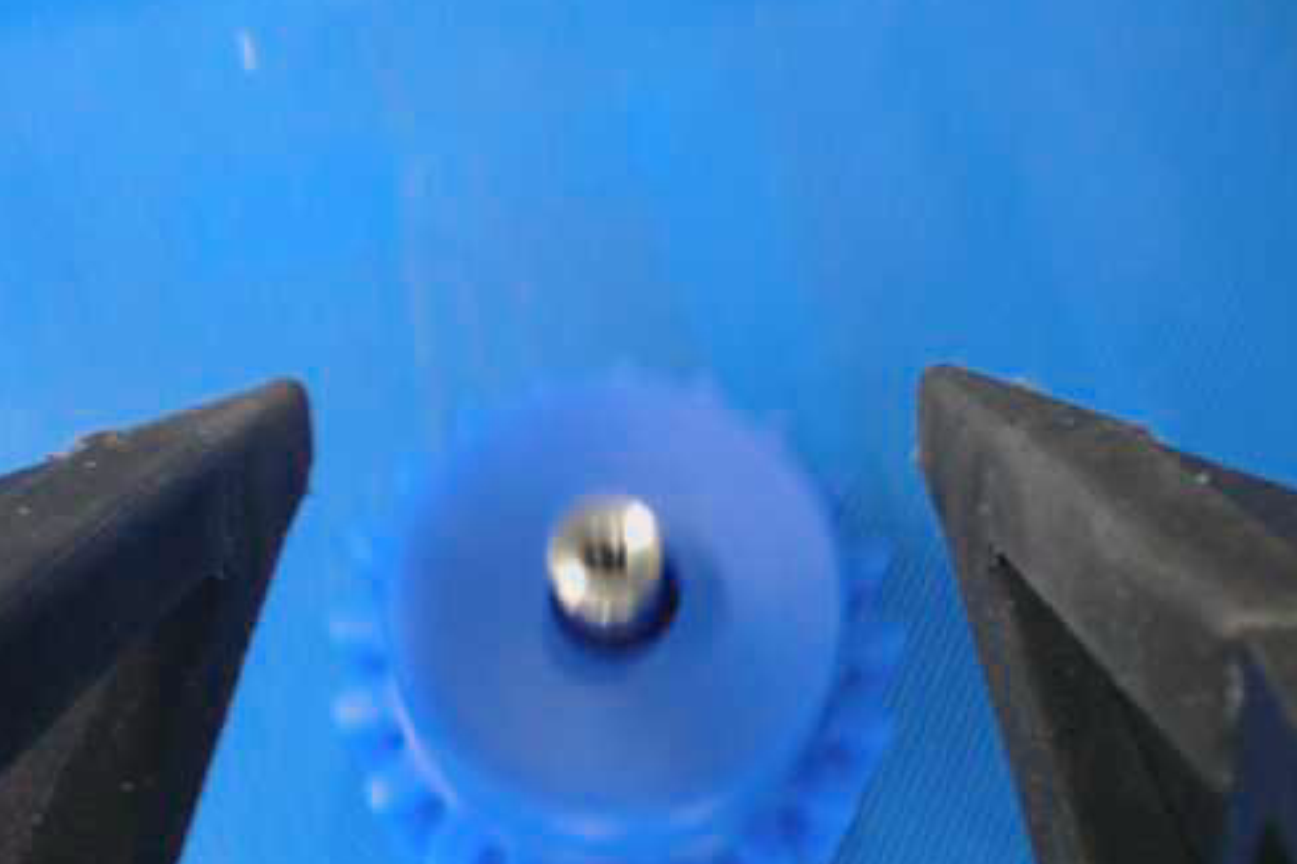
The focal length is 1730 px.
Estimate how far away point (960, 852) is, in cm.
21.0
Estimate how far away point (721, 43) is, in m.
0.260
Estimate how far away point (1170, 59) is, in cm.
25.8
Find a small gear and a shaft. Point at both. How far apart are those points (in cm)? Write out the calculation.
Small gear: at (615, 657), depth ~ 17.6 cm
Shaft: at (604, 559), depth ~ 17.7 cm
Offset across the image ~ 1.0 cm
Depth offset = 17.7 - 17.6 = 0.1 cm
Total distance = sqrt(offset across the image**2 + depth offset**2) = sqrt(1.0**2 + 0.1**2) = 1.0 cm
